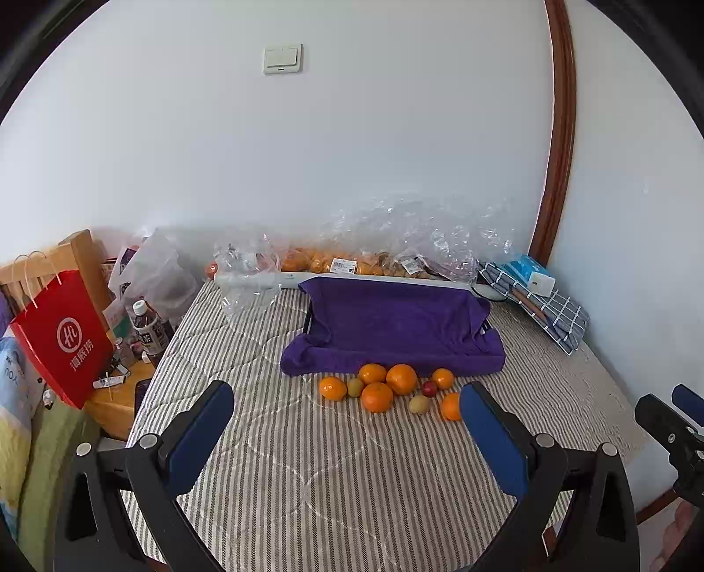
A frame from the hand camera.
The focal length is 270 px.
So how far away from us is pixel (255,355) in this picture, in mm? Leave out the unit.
407

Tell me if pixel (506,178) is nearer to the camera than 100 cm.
yes

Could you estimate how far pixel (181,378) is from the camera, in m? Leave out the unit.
0.345

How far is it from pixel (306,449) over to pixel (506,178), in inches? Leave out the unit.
31.5

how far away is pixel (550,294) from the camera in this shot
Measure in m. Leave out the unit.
0.586

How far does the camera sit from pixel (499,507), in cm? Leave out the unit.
21.2

